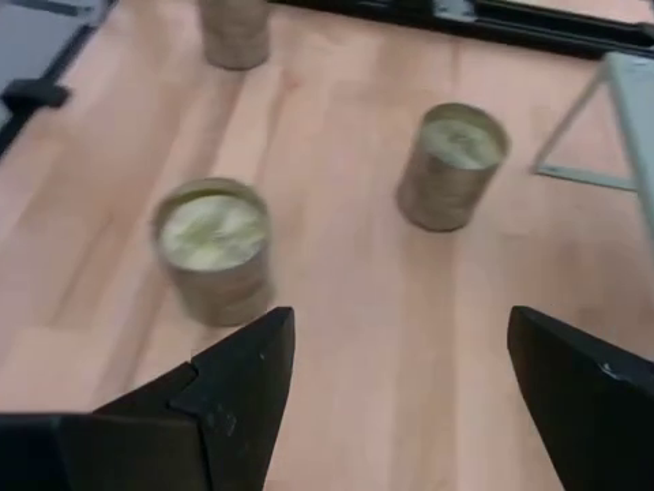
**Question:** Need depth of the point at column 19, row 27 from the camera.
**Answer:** About 513 millimetres

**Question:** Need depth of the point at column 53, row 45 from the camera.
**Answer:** About 501 millimetres

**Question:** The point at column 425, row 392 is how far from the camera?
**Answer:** About 329 millimetres

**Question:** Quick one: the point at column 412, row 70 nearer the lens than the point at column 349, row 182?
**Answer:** No

